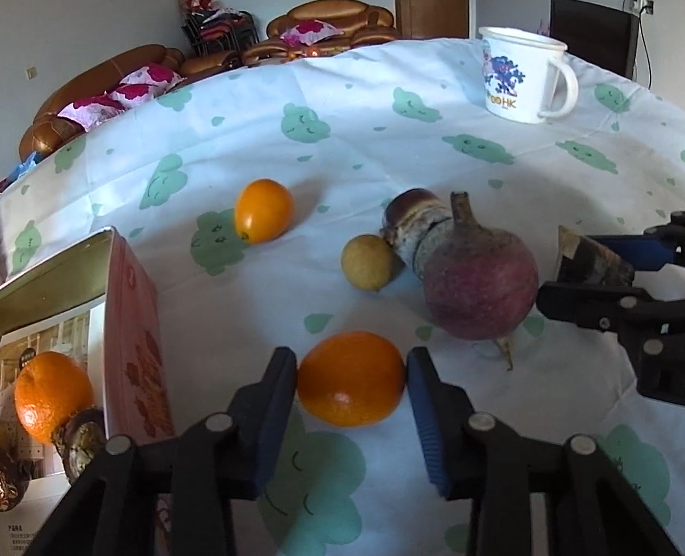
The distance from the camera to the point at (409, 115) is 32.9 centimeters.
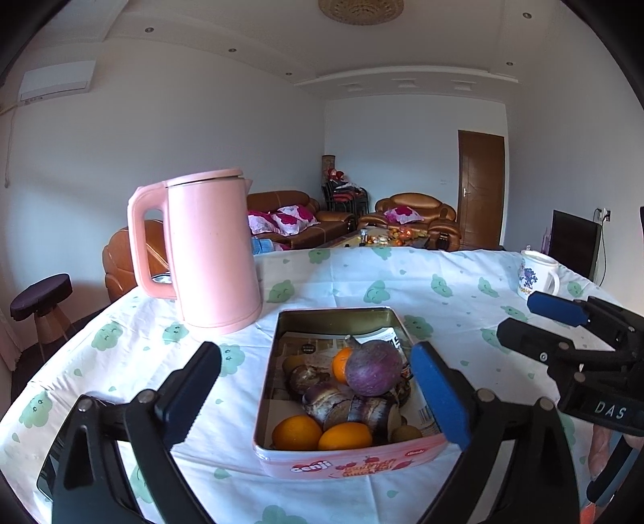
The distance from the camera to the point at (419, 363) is 10.0 centimeters.
